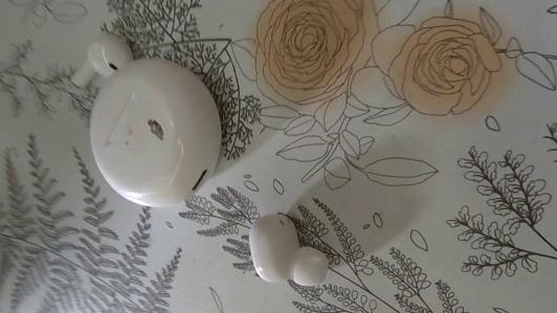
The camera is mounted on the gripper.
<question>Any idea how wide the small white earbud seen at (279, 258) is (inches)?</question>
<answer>0.8</answer>
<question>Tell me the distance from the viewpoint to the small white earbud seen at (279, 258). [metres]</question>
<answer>0.123</answer>
